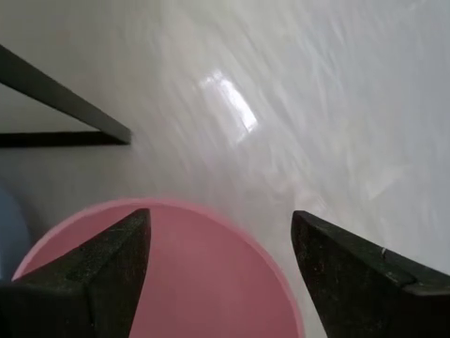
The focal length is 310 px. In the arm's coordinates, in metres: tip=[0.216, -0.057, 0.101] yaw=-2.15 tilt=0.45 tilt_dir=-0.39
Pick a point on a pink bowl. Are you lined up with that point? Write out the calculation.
Pink bowl: pixel (217, 292)
Where the gripper would land: (223, 215)
Gap right in the picture ≈ -0.004 m
Gap up in the picture ≈ -0.056 m
Picture right, in the arm's axes = (cos(yaw), sin(yaw)) = (cos(-2.15), sin(-2.15)) = (-0.547, -0.837)
Picture up, in the arm's axes = (-sin(yaw), cos(yaw)) = (0.837, -0.547)
Move = gap right × picture right + gap up × picture up = -0.004 × (-0.547, -0.837) + (-0.056) × (0.837, -0.547) = (-0.045, 0.034) m
Target = tip + move = (0.216, -0.057) + (-0.045, 0.034) = (0.171, -0.023) m
Distance to move = √((-0.045)² + 0.034²) = 0.056 m
Lined up (within 0.02 m)? 0.056 ≥ 0.02, so no
